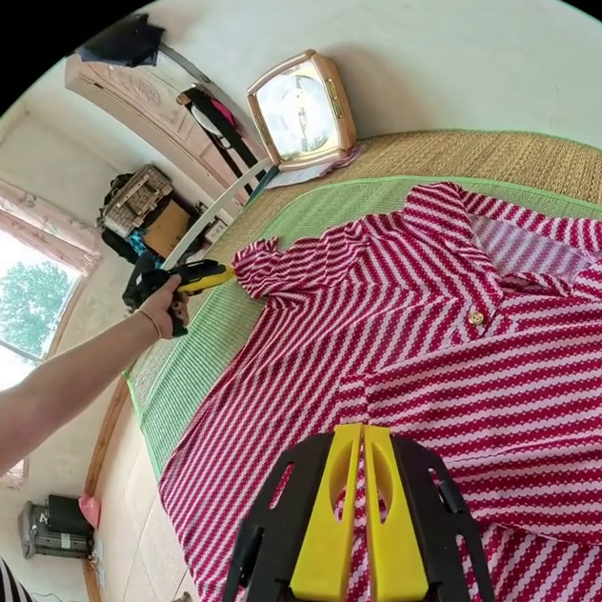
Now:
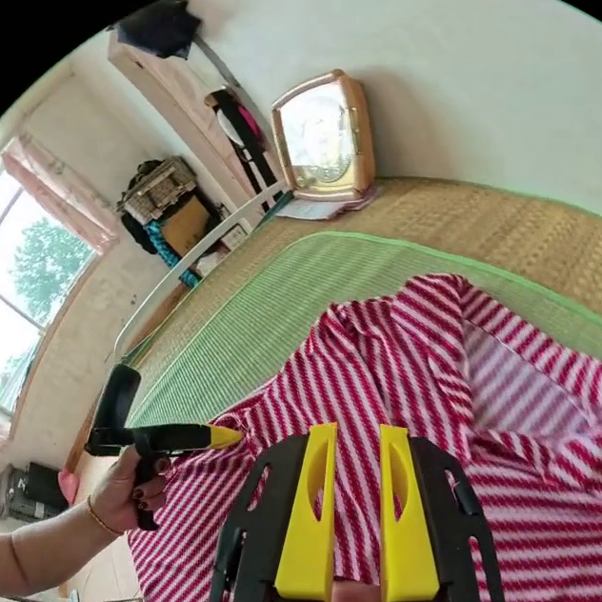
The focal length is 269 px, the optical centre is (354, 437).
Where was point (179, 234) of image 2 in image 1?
[162, 239]
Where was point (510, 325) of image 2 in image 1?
[506, 209]
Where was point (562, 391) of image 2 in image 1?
[563, 245]
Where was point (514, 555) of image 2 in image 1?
[571, 363]
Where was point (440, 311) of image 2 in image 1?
[446, 205]
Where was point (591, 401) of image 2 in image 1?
[588, 248]
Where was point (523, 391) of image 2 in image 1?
[531, 250]
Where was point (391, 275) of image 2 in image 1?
[394, 199]
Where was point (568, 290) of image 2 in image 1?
[547, 187]
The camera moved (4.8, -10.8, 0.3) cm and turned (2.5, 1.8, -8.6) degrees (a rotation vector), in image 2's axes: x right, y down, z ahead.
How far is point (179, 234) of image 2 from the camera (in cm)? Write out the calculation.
In image 1: (162, 239)
Lens distortion: too large to triangulate
Depth by eye ≈ 117.0 cm
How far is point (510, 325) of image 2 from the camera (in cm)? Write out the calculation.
In image 1: (506, 209)
Lens distortion: too large to triangulate
Depth by eye ≈ 21.9 cm
